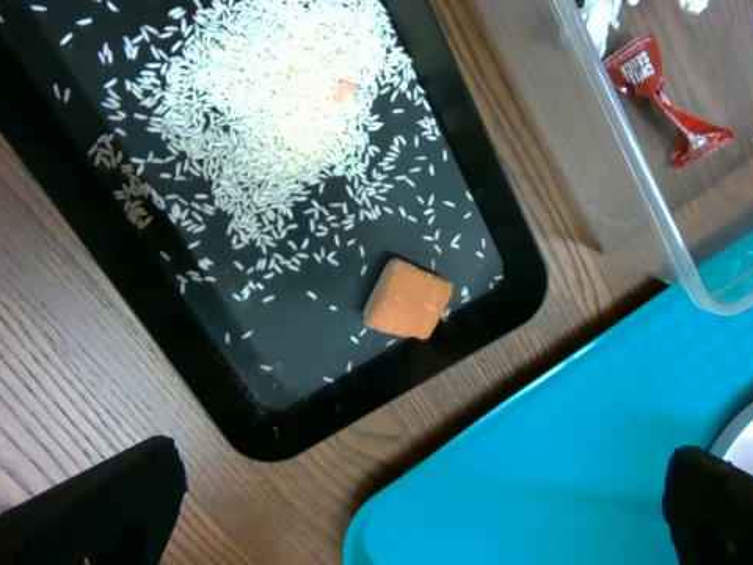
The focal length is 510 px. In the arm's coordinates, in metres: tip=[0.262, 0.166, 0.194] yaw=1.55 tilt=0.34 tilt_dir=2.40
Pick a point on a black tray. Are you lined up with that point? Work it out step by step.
Black tray: pixel (286, 383)
Spot straight below the gripper: (342, 273)
Offset right in the picture ~ -0.034 m
Offset up in the picture ~ -0.064 m
Picture right, in the arm's axes = (cos(yaw), sin(yaw)) = (cos(1.55), sin(1.55)) = (0.021, 1.000)
Picture up, in the arm's axes = (-sin(yaw), cos(yaw)) = (-1.000, 0.021)
Move = offset right * picture right + offset up * picture up = -0.034 * (0.021, 1.000) + (-0.064) * (-1.000, 0.021) = (0.063, -0.035) m
Target = tip + move = (0.262, 0.166) + (0.063, -0.035) = (0.325, 0.131) m
Distance to move = sqrt(0.063**2 + (-0.035)**2) = 0.072 m
Lined up (within 0.02 m)? 0.072 >= 0.02, so no
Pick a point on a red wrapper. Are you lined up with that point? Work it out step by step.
Red wrapper: pixel (634, 65)
Spot straight below the gripper: (342, 273)
Offset right in the picture ~ 0.159 m
Offset up in the picture ~ 0.115 m
Picture right, in the arm's axes = (cos(yaw), sin(yaw)) = (cos(1.55), sin(1.55)) = (0.021, 1.000)
Picture up, in the arm's axes = (-sin(yaw), cos(yaw)) = (-1.000, 0.021)
Move = offset right * picture right + offset up * picture up = 0.159 * (0.021, 1.000) + 0.115 * (-1.000, 0.021) = (-0.112, 0.161) m
Target = tip + move = (0.262, 0.166) + (-0.112, 0.161) = (0.150, 0.327) m
Distance to move = sqrt((-0.112)**2 + 0.161**2) = 0.196 m
Lined up (within 0.02 m)? 0.196 >= 0.02, so no
